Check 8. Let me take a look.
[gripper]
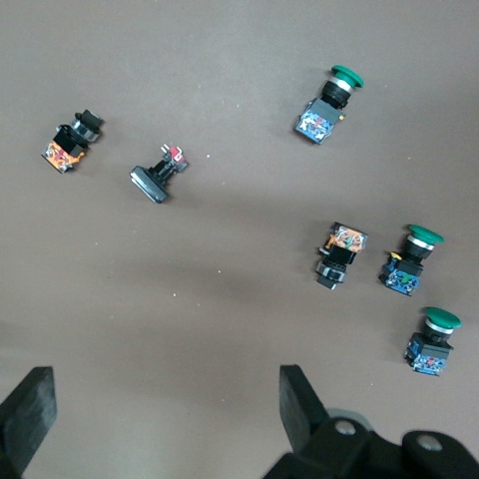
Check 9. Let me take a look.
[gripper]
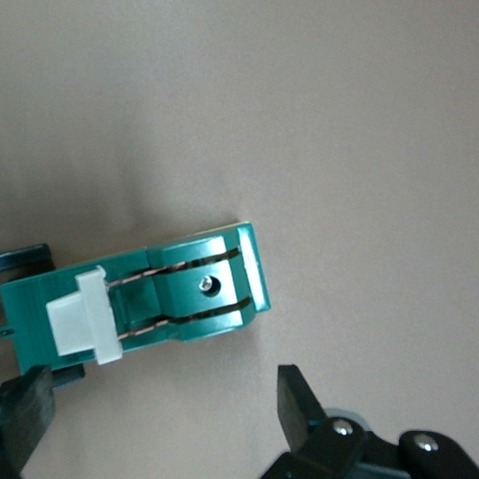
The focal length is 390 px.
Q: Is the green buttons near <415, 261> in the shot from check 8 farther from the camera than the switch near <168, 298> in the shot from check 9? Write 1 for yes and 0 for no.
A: 1
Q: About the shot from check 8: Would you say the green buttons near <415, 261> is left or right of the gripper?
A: right
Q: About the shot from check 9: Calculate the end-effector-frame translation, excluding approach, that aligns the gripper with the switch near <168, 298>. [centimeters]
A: right by 0.2, up by 3.5
